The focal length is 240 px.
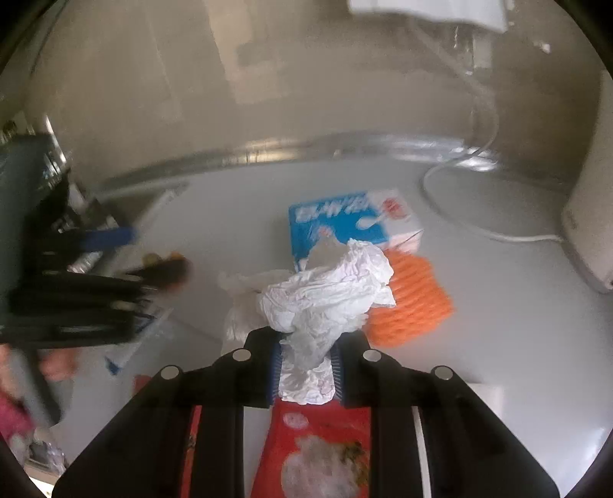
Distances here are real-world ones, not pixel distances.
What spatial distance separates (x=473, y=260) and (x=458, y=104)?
9.00 inches

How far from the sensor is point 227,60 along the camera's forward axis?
0.862 feet

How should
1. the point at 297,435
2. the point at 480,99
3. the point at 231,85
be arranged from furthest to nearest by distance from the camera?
the point at 231,85
the point at 480,99
the point at 297,435

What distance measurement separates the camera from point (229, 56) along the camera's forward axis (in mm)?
256

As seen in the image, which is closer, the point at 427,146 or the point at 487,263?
the point at 487,263

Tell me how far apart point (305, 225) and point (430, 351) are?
0.145 meters

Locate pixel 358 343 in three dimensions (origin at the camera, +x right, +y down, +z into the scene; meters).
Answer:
(0.021, 0.036, 0.088)

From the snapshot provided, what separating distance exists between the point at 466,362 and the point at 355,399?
0.431 feet

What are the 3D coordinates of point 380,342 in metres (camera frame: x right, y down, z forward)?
(0.051, 0.062, 0.150)

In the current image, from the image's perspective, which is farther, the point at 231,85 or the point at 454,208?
the point at 231,85

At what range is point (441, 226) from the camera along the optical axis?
0.741ft

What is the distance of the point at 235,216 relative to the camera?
0.301 meters

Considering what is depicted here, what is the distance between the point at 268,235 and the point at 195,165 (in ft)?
1.005

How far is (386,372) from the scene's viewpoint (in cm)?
6.8

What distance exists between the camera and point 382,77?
244mm

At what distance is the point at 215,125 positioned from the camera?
1.199 ft

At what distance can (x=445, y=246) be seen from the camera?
0.686 feet

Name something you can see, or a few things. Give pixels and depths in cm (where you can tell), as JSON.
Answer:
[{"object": "crumpled white tissue", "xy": [326, 291], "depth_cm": 10.5}, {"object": "white cable", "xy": [514, 238]}, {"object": "white table", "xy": [498, 345], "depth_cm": 13.4}, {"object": "red food wrapper", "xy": [322, 448], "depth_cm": 11.6}, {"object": "white appliance", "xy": [590, 230]}, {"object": "orange foam net", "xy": [410, 303]}]
